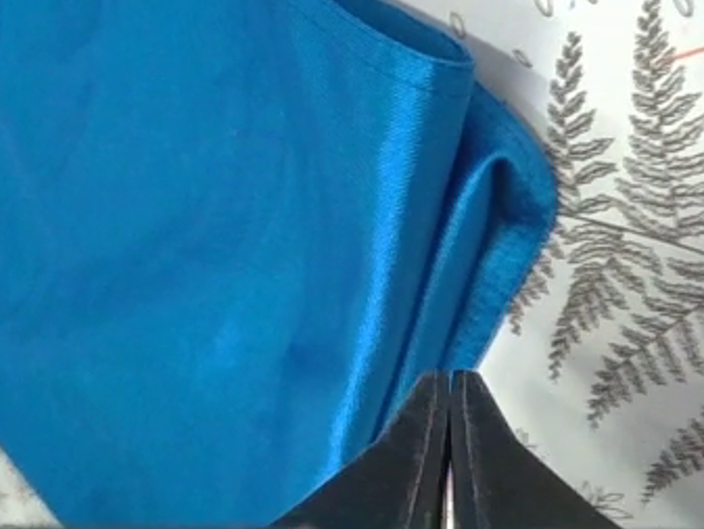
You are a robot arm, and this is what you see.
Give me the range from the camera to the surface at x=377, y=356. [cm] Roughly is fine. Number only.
17
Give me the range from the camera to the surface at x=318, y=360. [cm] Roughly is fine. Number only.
20
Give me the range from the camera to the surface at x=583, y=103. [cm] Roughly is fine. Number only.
15
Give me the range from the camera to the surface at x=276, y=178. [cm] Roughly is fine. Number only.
21
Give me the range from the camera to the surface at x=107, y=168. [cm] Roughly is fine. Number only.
28
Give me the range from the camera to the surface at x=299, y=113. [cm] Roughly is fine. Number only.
19
